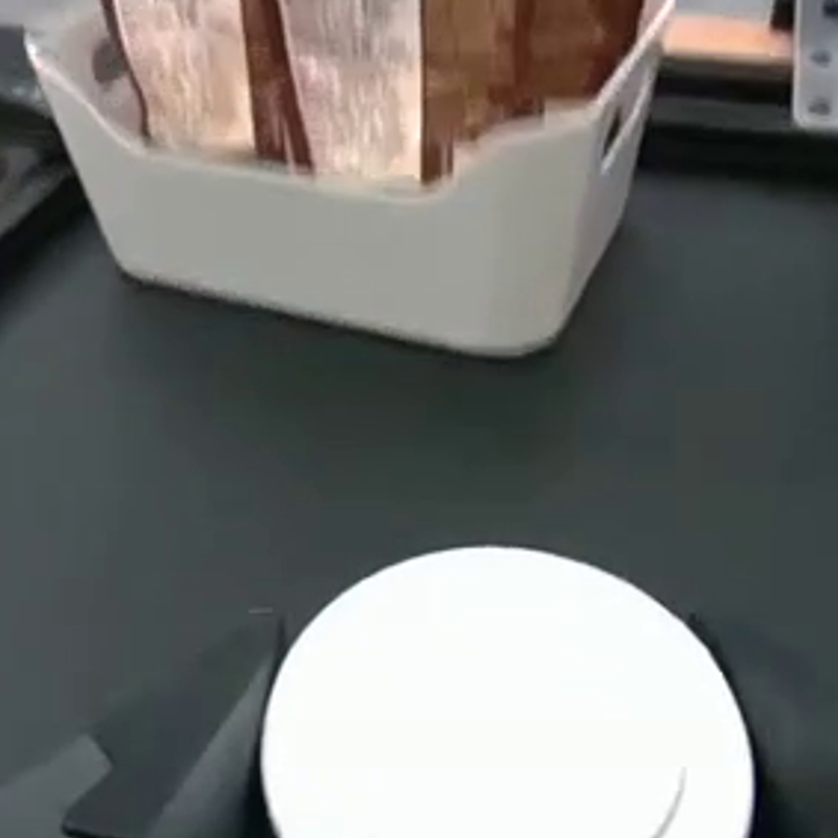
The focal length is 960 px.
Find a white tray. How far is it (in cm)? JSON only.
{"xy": [445, 267], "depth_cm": 29.6}
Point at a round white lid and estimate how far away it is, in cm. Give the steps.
Location: (504, 762)
Endpoints: (262, 769), (750, 769)
Size in pixels = 750 - 262 = 488 px
Physical size: about 4.3 cm
Depth = focal length * physical size / size in pixels = 960 * 4.3 / 488 = 8.5 cm
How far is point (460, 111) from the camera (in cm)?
28.5
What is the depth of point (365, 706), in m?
0.088
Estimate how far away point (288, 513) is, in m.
0.271
